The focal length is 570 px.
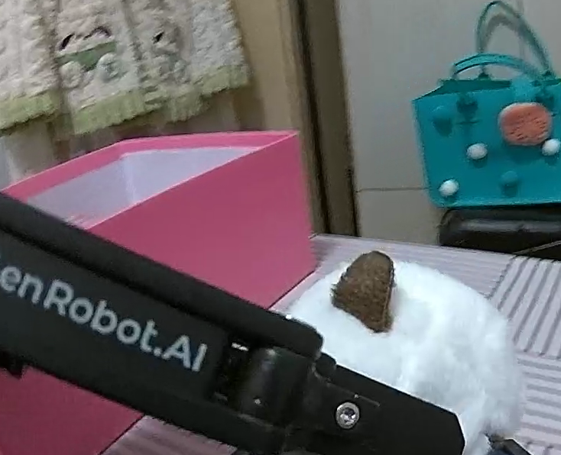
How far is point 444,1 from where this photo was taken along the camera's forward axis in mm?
960

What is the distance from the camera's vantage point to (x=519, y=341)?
30.3cm

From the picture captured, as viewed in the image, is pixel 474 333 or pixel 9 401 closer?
pixel 474 333

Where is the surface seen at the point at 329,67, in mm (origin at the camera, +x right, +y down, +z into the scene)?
(97, -355, 1221)

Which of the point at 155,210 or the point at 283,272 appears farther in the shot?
the point at 283,272

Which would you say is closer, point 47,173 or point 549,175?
point 47,173

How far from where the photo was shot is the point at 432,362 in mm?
124

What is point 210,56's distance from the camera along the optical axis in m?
1.137

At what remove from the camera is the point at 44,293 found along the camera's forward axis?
0.068 meters

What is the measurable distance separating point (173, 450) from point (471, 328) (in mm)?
182

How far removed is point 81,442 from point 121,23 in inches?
35.94

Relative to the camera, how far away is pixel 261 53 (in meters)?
1.259

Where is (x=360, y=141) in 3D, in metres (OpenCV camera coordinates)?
(0.154, -0.172, 1.116)

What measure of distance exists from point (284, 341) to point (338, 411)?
0.023 meters

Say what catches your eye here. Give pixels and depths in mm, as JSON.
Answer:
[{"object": "pink box", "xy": [188, 247], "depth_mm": 317}]

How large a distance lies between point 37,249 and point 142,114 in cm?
103.5

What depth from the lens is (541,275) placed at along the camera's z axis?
0.377 m

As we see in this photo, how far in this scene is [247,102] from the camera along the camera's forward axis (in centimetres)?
131.9
